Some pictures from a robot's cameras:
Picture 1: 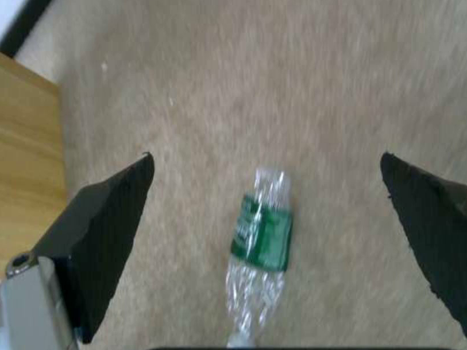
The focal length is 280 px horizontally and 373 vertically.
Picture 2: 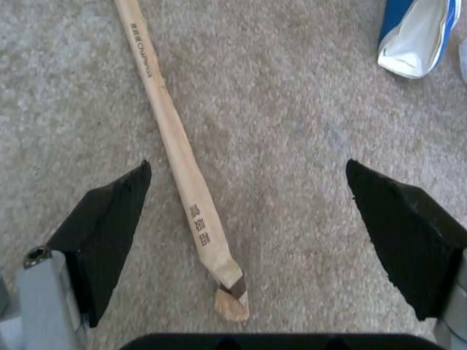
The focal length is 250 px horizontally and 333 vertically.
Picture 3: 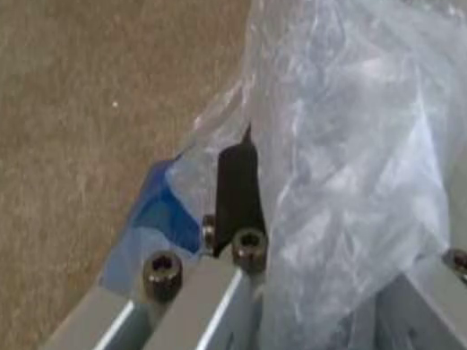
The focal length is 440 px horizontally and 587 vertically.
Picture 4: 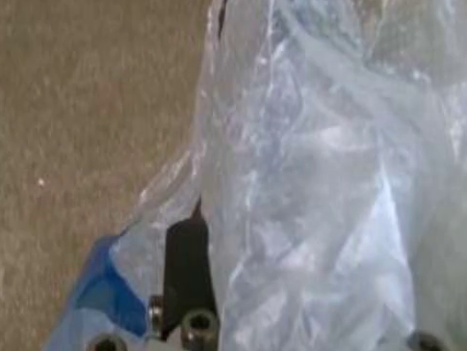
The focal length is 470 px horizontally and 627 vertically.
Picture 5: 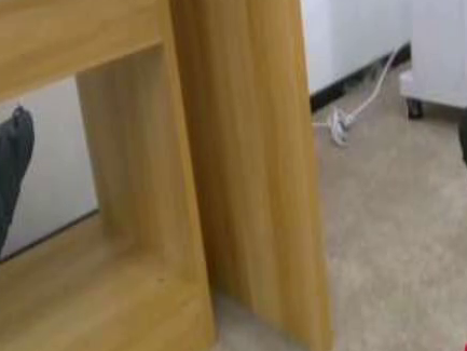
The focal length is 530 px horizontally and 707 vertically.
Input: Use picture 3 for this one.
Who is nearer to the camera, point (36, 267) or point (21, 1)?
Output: point (36, 267)
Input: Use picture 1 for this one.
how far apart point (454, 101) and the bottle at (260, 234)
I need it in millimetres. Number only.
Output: 213
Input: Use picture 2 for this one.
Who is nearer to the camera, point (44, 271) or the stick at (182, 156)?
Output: point (44, 271)
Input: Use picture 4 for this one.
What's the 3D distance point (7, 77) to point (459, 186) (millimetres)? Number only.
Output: 456
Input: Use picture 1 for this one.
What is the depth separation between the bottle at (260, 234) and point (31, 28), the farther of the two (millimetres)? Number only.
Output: 468
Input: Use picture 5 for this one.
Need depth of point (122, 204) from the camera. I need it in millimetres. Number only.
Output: 994
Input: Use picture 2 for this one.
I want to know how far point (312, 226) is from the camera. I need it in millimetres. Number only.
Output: 192
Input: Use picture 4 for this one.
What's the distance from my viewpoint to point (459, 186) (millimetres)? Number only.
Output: 126
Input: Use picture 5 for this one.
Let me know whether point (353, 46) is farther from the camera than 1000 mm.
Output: Yes
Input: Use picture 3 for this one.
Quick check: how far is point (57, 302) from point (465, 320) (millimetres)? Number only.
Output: 364
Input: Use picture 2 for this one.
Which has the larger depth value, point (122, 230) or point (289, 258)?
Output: point (289, 258)
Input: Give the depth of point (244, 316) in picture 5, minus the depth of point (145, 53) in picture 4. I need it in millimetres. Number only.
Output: 381
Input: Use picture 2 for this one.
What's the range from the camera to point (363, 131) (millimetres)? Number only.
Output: 234
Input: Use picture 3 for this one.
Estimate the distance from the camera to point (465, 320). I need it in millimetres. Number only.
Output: 78
